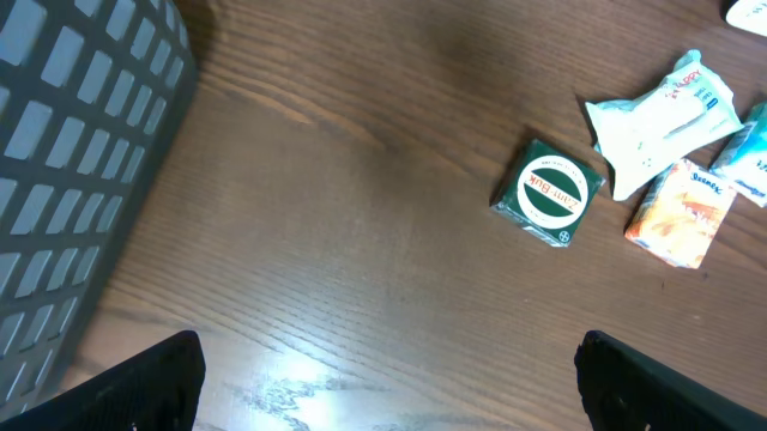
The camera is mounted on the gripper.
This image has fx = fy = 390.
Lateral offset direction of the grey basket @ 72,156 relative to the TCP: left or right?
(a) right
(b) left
(b) left
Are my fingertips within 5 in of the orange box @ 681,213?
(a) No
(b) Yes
(a) No
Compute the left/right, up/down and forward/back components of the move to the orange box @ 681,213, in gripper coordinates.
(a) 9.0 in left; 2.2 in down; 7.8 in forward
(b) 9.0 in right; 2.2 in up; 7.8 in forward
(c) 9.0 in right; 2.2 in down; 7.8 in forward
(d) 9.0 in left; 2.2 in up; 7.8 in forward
(c) 9.0 in right; 2.2 in down; 7.8 in forward
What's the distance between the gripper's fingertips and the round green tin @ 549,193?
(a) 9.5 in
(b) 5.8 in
(a) 9.5 in
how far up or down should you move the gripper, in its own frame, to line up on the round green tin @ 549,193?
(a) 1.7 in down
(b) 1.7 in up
(a) 1.7 in down
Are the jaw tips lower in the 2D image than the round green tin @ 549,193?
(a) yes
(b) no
(a) yes
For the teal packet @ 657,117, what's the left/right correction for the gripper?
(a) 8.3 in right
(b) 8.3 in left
(a) 8.3 in right
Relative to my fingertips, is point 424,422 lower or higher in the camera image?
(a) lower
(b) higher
(a) lower
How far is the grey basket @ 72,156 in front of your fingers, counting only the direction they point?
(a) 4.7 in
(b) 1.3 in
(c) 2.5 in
(a) 4.7 in
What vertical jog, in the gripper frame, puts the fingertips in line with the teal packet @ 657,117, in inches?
0.4 in up
